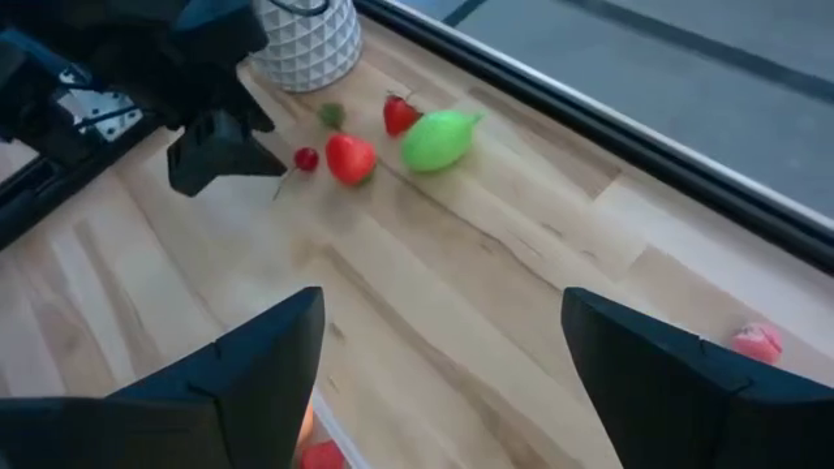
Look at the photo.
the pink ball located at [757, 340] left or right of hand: right
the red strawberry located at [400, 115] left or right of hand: left
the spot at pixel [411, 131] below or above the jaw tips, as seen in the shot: above
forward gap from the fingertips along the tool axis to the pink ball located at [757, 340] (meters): 0.132
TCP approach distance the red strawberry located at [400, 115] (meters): 0.330
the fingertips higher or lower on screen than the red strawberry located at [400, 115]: lower
